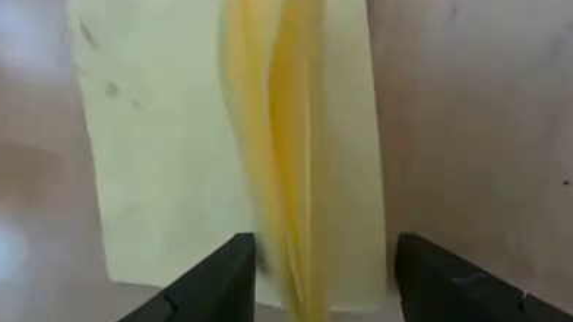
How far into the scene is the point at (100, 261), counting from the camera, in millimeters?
approximately 133 millimeters

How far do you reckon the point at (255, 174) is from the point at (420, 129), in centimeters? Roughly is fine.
approximately 4 centimeters

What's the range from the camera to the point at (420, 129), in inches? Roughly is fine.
approximately 4 inches

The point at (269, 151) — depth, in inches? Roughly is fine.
approximately 4 inches

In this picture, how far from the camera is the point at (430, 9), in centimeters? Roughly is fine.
approximately 11 centimeters

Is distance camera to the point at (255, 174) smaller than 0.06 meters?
no

